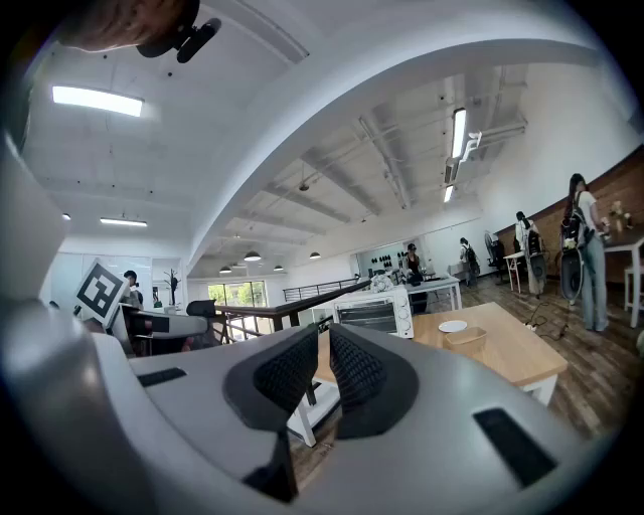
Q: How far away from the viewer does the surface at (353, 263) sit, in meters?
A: ~7.12 m
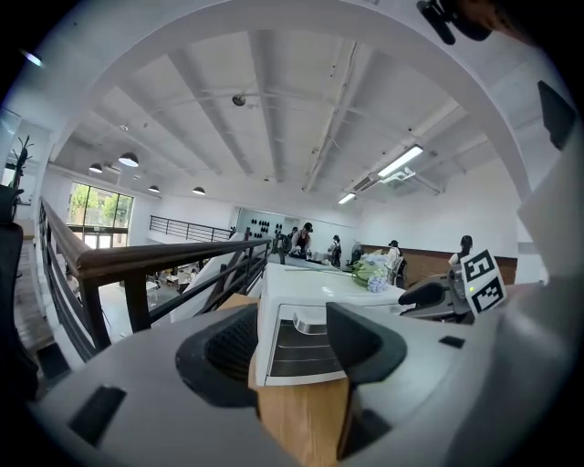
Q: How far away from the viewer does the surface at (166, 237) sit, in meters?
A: ~5.61 m
